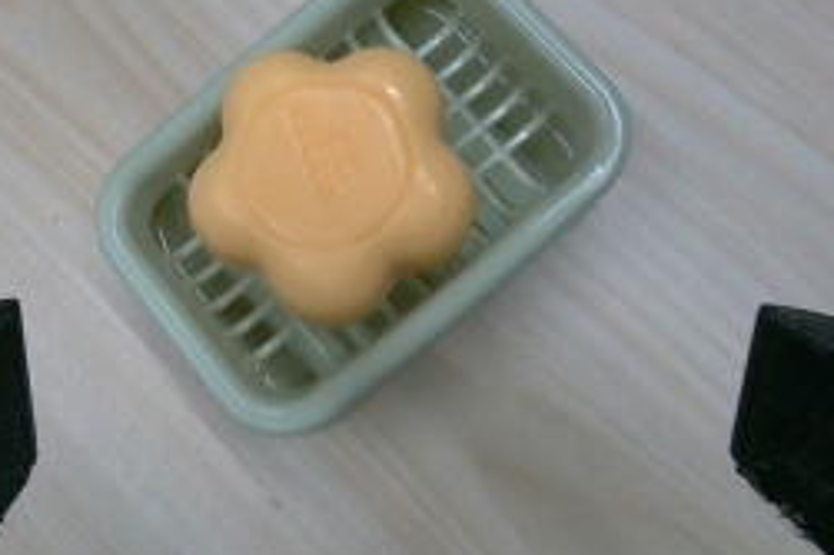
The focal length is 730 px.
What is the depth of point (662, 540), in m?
0.187
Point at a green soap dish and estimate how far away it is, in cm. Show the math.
Position in the image: (426, 1)
Endpoints: (174, 333), (547, 23)
Size in the image = √((547 − 174)² + (333 − 23)²) = 485 px
Physical size ≈ 12.1 cm
Depth = focal length × physical size ÷ size in the image = 730 × 12.1 ÷ 485 = 18.2 cm
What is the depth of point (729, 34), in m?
0.204
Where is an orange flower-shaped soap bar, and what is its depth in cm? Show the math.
Position in the image: (333, 187)
Endpoints: (279, 55), (370, 311)
Size in the image = √((370 − 279)² + (311 − 55)²) = 272 px
Physical size ≈ 6.4 cm
Depth = focal length × physical size ÷ size in the image = 730 × 6.4 ÷ 272 = 17.2 cm
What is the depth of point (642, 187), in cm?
20.1
